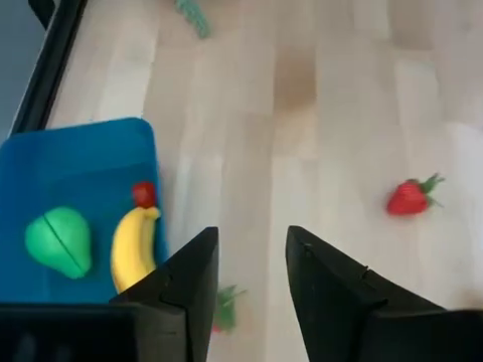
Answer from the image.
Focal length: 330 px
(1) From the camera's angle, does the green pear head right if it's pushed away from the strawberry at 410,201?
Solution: No
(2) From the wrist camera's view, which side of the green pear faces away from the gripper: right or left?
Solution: Left
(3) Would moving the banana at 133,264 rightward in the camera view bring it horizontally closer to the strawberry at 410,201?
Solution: Yes
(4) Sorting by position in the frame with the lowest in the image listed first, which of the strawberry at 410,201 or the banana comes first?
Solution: The banana
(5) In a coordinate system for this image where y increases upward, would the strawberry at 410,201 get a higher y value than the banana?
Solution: Yes
